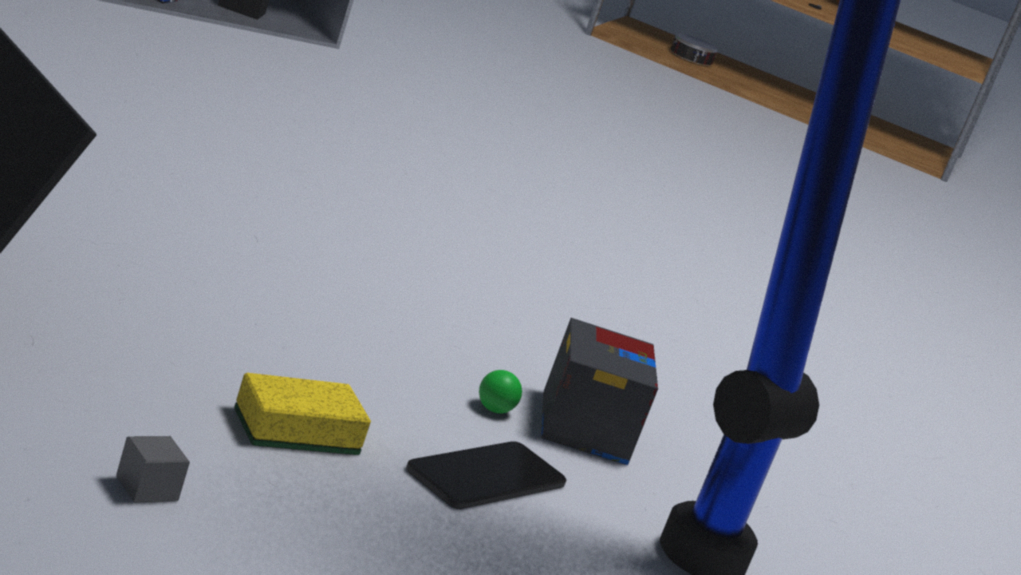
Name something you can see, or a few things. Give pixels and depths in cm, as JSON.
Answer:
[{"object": "cube", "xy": [152, 469], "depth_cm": 124.2}, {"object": "box", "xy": [599, 391], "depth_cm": 155.2}]

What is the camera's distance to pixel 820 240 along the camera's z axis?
1351 millimetres

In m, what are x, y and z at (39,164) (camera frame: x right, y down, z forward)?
(-0.361, -0.094, 1.328)

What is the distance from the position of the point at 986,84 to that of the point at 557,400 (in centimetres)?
173.0

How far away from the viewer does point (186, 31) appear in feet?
7.869

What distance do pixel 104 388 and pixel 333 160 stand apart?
751 mm

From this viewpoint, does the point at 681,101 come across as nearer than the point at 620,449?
No

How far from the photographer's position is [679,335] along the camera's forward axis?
193.0 centimetres

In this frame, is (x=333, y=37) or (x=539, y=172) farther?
(x=333, y=37)

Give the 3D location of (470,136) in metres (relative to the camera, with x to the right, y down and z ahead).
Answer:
(-0.055, -0.206, 2.378)

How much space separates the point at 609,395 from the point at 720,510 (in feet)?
0.592

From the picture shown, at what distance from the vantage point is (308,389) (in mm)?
1428

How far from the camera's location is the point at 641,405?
1555 millimetres

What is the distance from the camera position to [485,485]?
4.701ft

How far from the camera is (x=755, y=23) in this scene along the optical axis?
3.966 meters

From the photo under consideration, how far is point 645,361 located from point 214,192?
546 millimetres

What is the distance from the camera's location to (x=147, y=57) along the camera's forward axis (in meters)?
2.231

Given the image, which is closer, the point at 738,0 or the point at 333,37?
the point at 333,37
